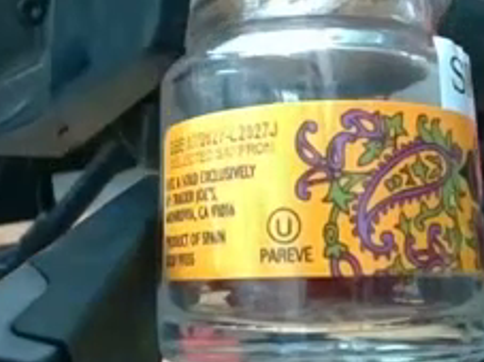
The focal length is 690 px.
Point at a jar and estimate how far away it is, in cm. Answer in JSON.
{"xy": [327, 267], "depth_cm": 7.6}
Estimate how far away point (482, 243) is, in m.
0.084
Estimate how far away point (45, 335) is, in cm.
6.1
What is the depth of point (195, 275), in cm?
8.1
